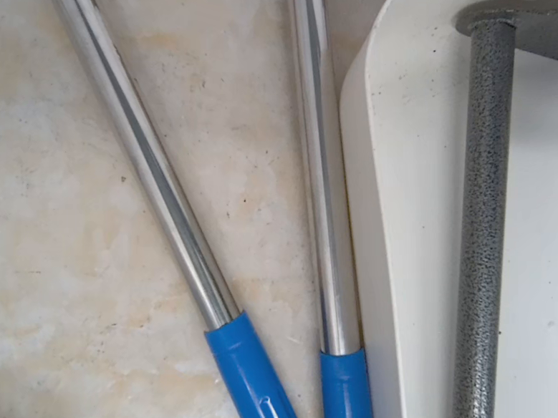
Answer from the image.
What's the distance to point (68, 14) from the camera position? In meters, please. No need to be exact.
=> 0.23 m.
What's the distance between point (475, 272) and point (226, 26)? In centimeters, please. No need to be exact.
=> 18 cm.
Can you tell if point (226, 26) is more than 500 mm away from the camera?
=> Nope.
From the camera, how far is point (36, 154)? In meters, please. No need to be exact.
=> 0.25 m.
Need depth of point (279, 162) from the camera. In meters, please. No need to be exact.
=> 0.27 m.
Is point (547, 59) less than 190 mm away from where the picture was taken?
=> Nope.
